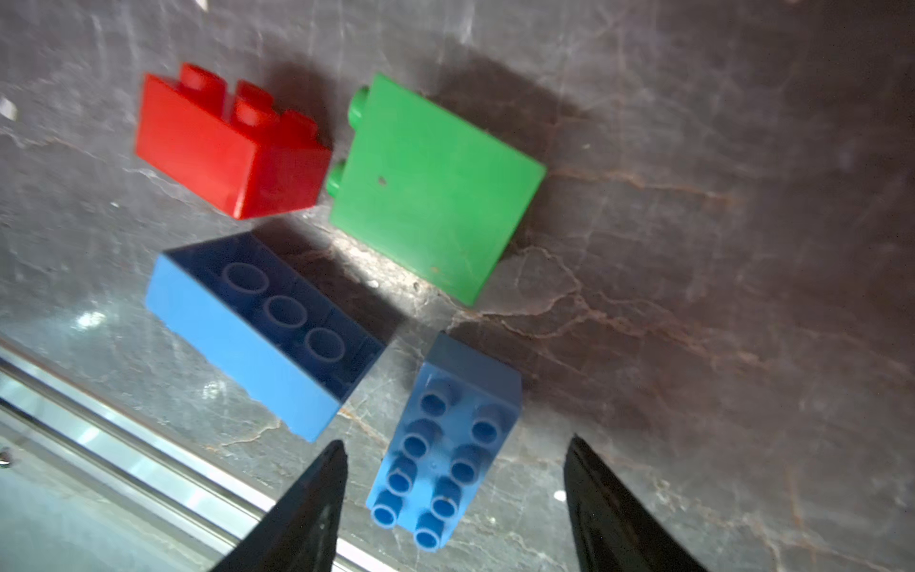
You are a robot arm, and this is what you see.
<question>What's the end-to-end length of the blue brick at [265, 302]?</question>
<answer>2.5 inches</answer>
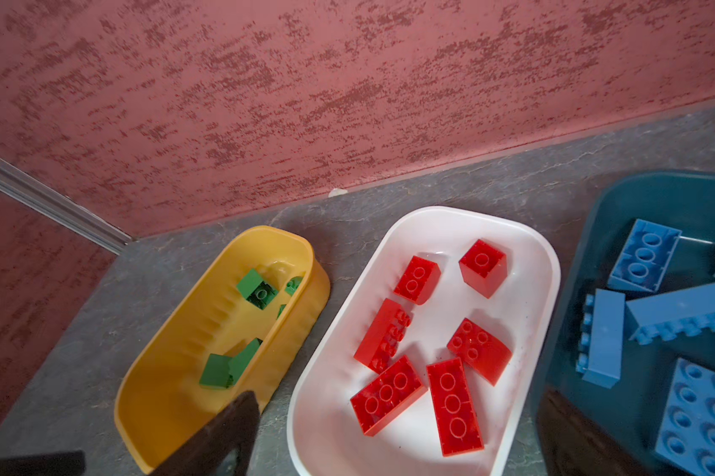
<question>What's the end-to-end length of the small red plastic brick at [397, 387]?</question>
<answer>2.5 inches</answer>
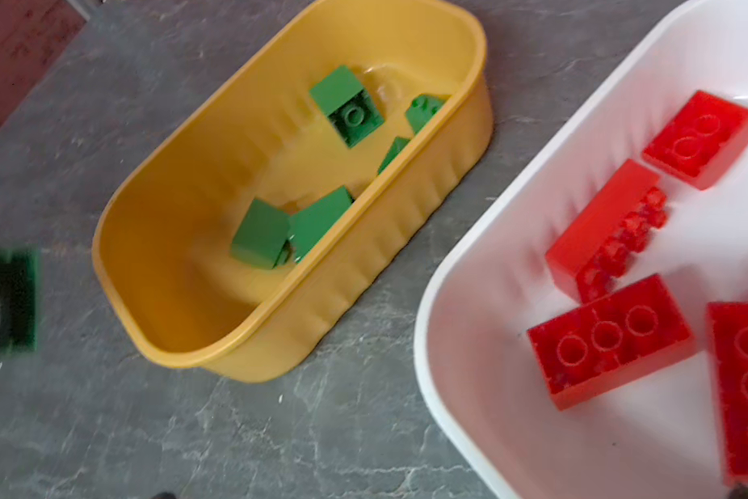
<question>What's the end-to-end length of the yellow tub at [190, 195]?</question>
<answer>9.6 inches</answer>
